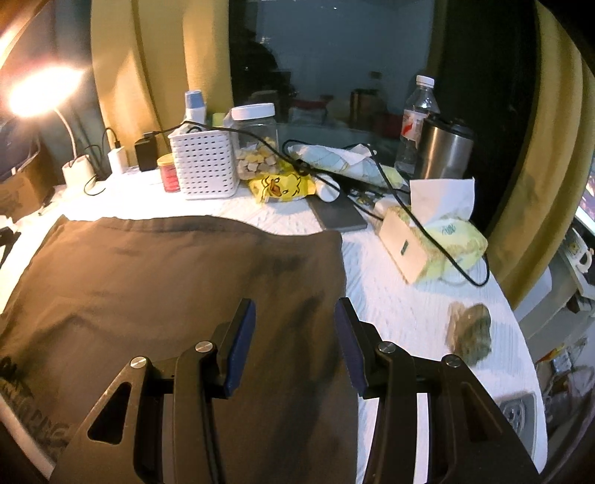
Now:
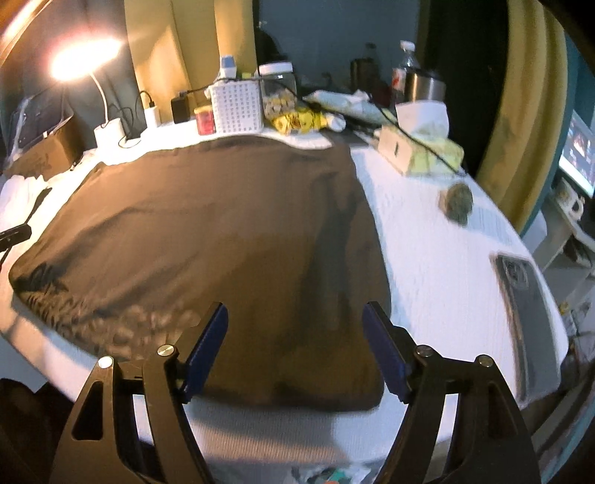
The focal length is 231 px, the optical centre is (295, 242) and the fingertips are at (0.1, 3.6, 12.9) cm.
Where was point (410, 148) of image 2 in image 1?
[424, 254]
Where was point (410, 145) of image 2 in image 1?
[425, 249]
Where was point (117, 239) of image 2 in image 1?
[66, 359]
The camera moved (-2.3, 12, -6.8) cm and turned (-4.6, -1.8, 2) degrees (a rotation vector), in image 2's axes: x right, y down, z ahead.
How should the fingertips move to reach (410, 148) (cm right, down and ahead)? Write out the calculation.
Match in image 1: (424, 254)
Lens distortion: too large to triangulate
Depth by eye: about 26.5 cm
Right of the camera: about 15.6 cm
Down from the camera: about -12.8 cm
From the fingertips = (right, down, depth) - fingertips = (15.6, -12.8, 26.5) - (0.1, 3.6, 12.9) = (15.5, -16.4, 13.6) cm
Between the fingers? no
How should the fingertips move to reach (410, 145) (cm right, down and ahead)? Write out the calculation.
Match in image 1: (425, 249)
Lens distortion: too large to triangulate
Depth by eye: about 26.6 cm
Right of the camera: about 15.7 cm
Down from the camera: about -13.3 cm
From the fingertips = (right, down, depth) - fingertips = (15.7, -13.3, 26.6) - (0.1, 3.6, 12.9) = (15.6, -16.9, 13.7) cm
Between the fingers? no
